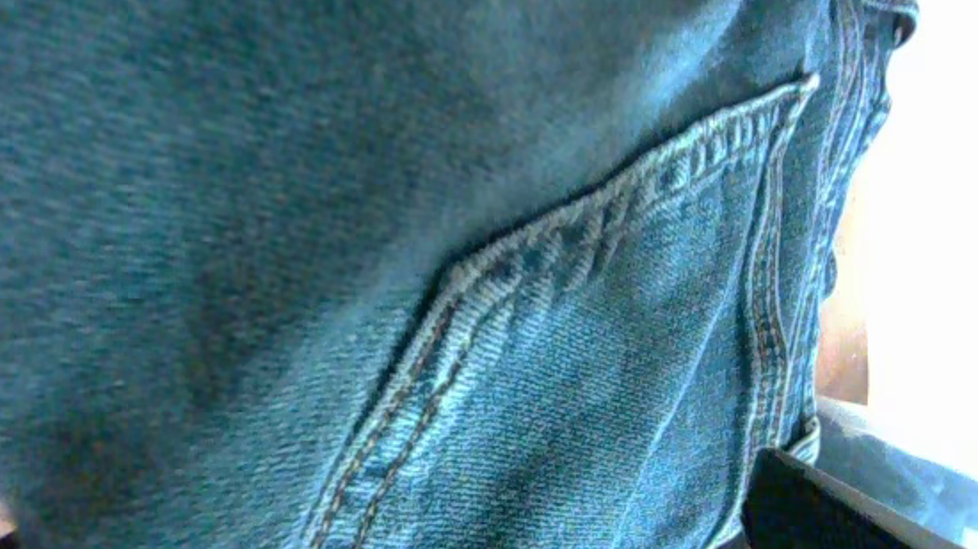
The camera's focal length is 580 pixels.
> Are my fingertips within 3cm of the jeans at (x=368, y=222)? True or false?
false
